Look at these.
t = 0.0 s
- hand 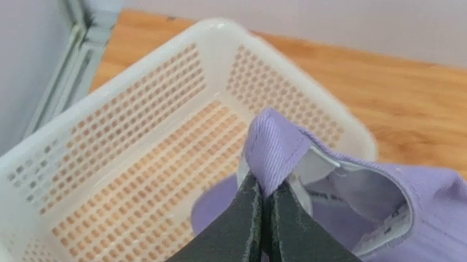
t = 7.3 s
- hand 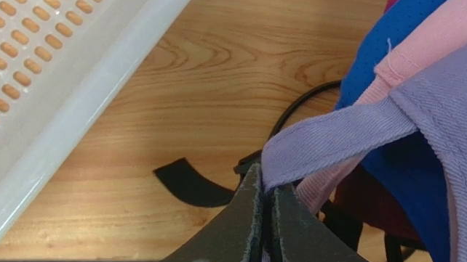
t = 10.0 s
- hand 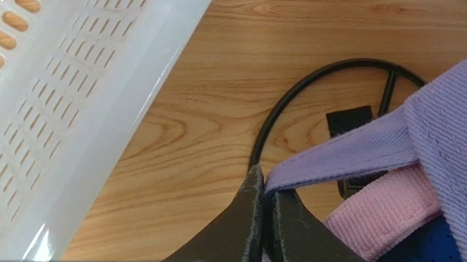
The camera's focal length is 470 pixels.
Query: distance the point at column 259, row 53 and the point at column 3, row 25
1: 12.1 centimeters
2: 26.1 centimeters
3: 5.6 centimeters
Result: 1
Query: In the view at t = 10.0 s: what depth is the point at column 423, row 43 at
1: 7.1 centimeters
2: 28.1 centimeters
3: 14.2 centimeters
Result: 2
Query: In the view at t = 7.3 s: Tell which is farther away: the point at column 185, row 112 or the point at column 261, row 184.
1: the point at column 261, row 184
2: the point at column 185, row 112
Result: 2
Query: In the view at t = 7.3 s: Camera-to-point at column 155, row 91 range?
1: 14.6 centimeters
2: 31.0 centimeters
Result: 2
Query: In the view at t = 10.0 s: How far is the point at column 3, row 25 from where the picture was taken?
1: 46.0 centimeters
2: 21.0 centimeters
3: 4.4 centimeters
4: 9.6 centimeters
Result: 2
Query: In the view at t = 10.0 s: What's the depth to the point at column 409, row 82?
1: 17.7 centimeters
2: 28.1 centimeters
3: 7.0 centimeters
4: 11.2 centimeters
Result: 2
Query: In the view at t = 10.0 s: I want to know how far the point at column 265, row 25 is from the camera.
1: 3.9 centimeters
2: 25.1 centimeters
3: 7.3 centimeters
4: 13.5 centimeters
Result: 2
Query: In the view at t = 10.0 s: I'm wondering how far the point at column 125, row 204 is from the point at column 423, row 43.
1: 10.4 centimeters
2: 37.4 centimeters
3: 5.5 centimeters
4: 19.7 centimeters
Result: 4
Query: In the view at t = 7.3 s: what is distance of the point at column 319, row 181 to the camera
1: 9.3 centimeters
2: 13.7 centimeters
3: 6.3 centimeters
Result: 2
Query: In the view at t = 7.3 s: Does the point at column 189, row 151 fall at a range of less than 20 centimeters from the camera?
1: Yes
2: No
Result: 2
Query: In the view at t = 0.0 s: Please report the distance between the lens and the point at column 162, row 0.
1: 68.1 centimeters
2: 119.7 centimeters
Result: 1
